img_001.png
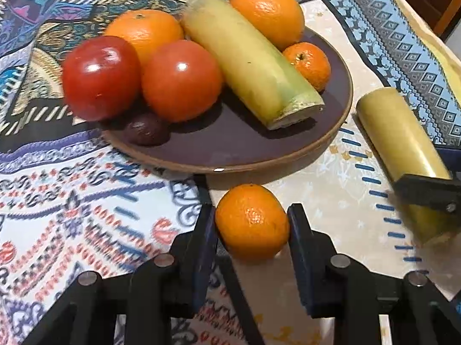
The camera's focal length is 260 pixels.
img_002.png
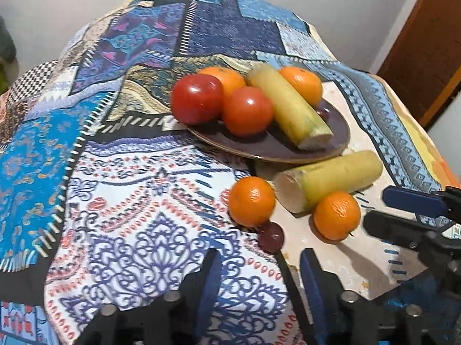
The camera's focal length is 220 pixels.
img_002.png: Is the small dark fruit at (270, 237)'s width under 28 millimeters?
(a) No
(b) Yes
b
